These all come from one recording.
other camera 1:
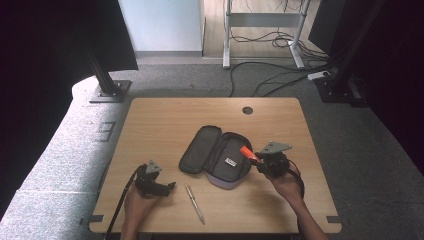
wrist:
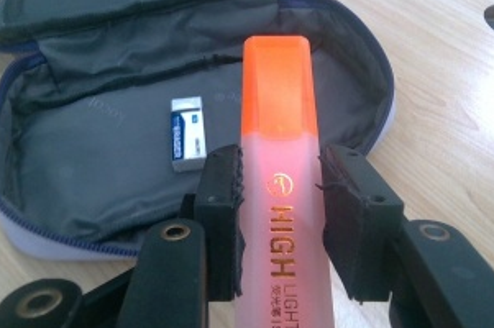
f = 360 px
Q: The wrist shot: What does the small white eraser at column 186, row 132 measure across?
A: 1.7 centimetres
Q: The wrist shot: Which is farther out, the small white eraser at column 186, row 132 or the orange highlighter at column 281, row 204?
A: the small white eraser
